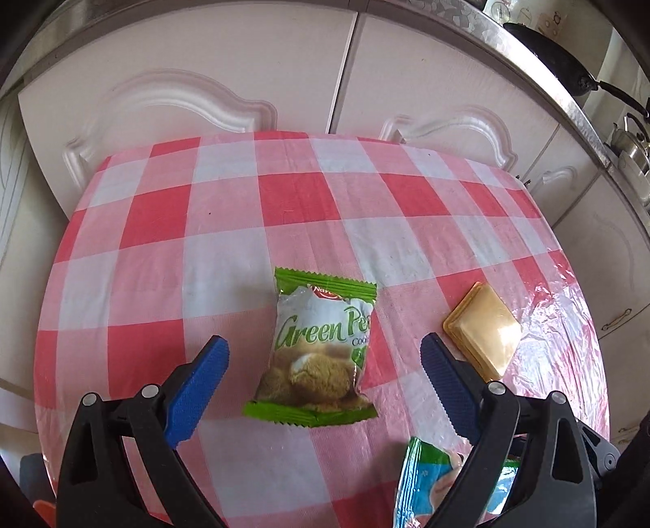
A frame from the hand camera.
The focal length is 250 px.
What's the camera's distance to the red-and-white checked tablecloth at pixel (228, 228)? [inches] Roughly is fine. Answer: Roughly 6 in.
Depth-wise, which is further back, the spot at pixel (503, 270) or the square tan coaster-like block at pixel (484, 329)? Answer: The spot at pixel (503, 270).
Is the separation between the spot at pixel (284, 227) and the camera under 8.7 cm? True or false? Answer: False.
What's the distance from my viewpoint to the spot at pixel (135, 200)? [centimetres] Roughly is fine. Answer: Roughly 16 cm.
